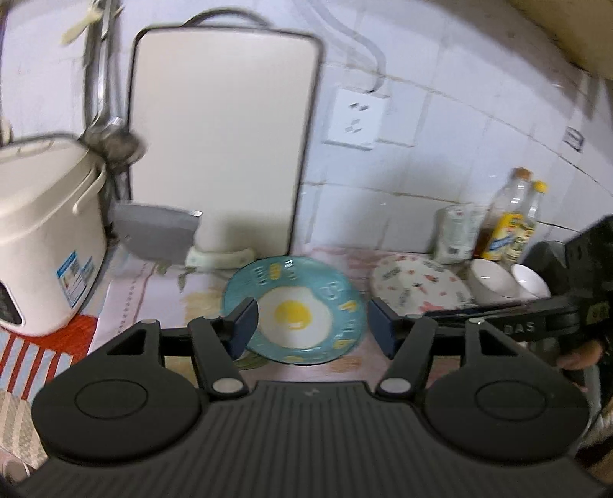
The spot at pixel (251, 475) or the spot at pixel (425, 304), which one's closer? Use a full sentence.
Weighing the spot at pixel (425, 304) against the spot at pixel (251, 475) for camera distance, the nearer is the spot at pixel (251, 475).

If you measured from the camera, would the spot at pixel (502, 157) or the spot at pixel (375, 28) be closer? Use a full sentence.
Between the spot at pixel (375, 28) and the spot at pixel (502, 157), the nearer to the camera turns out to be the spot at pixel (375, 28).

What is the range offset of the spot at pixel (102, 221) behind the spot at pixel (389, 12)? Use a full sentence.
Seen from the camera, the spot at pixel (102, 221) lies further off than the spot at pixel (389, 12) by about 5.3 centimetres.

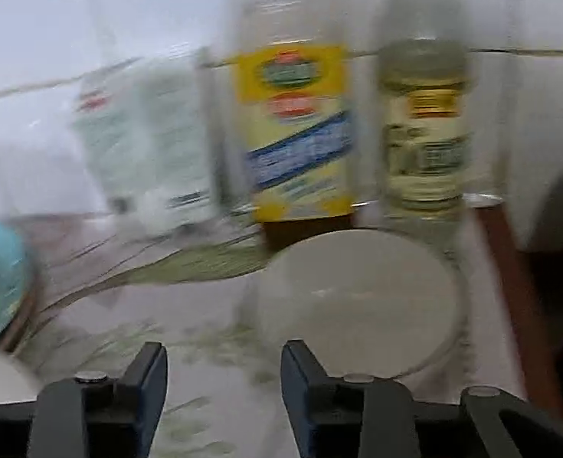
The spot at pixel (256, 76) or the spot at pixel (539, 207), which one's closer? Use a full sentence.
Weighing the spot at pixel (539, 207) against the spot at pixel (256, 76) for camera distance, the nearer is the spot at pixel (256, 76).

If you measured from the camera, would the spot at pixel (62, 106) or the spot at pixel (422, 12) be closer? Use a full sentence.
Between the spot at pixel (422, 12) and the spot at pixel (62, 106), the nearer to the camera turns out to be the spot at pixel (422, 12).

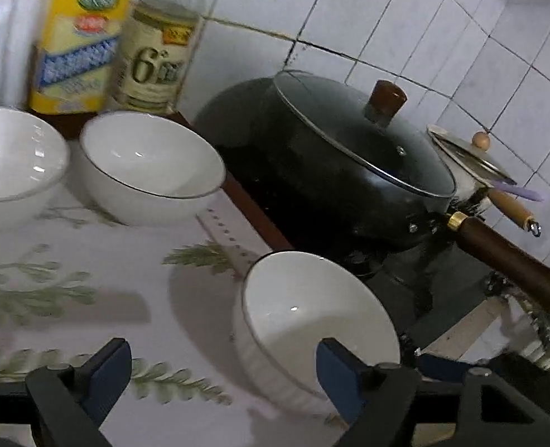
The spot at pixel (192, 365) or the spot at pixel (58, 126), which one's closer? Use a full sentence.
Weighing the spot at pixel (58, 126) against the spot at pixel (192, 365) for camera distance, the nearer is the spot at pixel (192, 365).

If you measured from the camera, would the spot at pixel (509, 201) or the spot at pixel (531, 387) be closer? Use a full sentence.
Between the spot at pixel (531, 387) and the spot at pixel (509, 201), the nearer to the camera turns out to be the spot at pixel (531, 387).

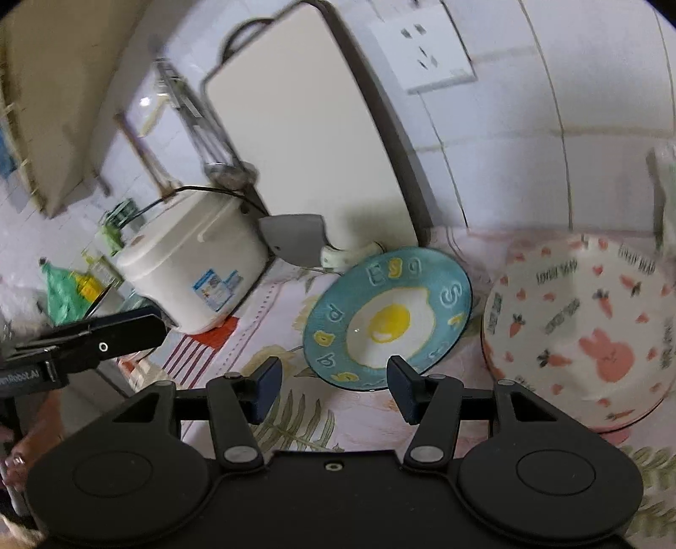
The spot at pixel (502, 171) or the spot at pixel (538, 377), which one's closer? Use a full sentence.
Weighing the spot at pixel (538, 377) against the spot at pixel (502, 171) for camera distance, the nearer is the spot at pixel (538, 377).

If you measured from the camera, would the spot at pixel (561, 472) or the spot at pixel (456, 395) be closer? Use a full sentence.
Between the spot at pixel (456, 395) and the spot at pixel (561, 472), the nearer to the camera turns out to be the spot at pixel (561, 472).

